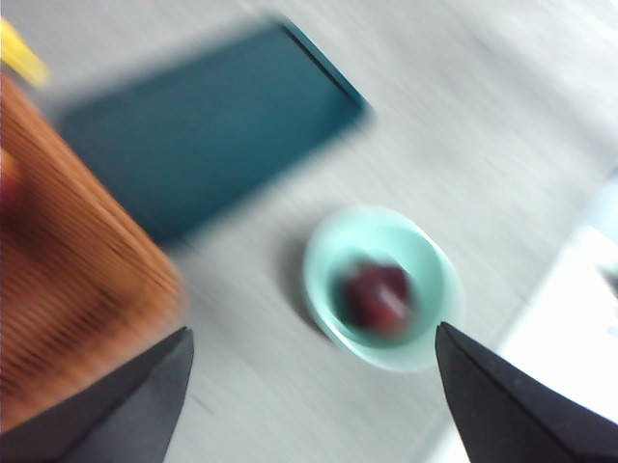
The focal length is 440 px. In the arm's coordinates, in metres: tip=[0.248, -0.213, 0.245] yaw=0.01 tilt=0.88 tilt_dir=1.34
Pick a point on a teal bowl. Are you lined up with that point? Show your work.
Teal bowl: at (361, 231)
Where the gripper would land, going straight down: (232, 416)
Gap right in the picture ~ 0.106 m
Gap up in the picture ~ 0.162 m
Picture right, in the arm's axes = (cos(yaw), sin(yaw)) = (cos(0.01), sin(0.01)) = (1.000, 0.010)
Picture up, in the arm's axes = (-sin(yaw), cos(yaw)) = (-0.010, 1.000)
Move = gap right * picture right + gap up * picture up = 0.106 * (1.000, 0.010) + 0.162 * (-0.010, 1.000) = (0.104, 0.163) m
Goal = tip + move = (0.248, -0.213) + (0.104, 0.163) = (0.352, -0.050) m
Length of the move = sqrt(0.104**2 + 0.163**2) = 0.193 m
Lined up (within 0.02 m)? 0.193 >= 0.02, so no
